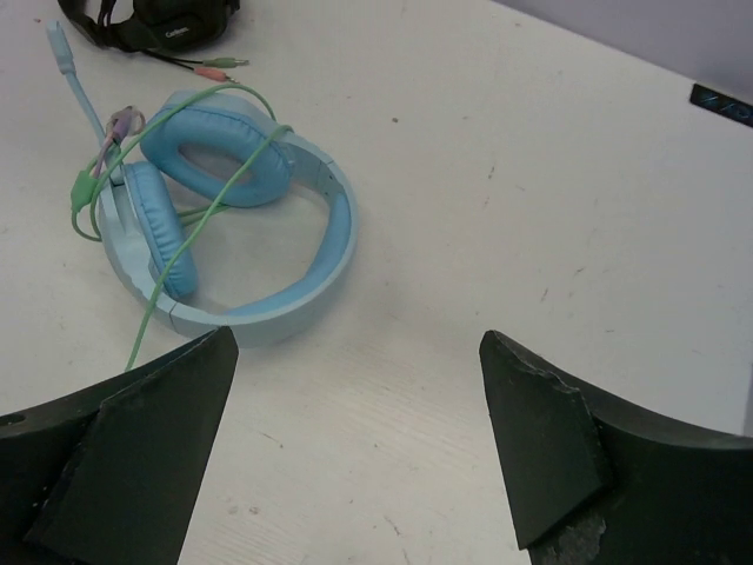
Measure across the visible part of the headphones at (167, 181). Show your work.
Real size ~ 19.0 cm
Edge pixels: (72, 198), (326, 155)
Size in pixels = sqrt((326 - 72)**2 + (198 - 155)**2) = 258 px
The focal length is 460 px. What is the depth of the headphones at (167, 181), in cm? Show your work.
Distance from the camera = focal length * real size / size in pixels = 460 * 19.0 / 258 = 33.9 cm
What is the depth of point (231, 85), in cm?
46.6
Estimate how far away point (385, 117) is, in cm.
47.4
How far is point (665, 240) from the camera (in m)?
0.438
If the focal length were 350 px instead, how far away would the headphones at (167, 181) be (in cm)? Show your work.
Distance from the camera = focal length * real size / size in pixels = 350 * 19.0 / 258 = 25.8 cm
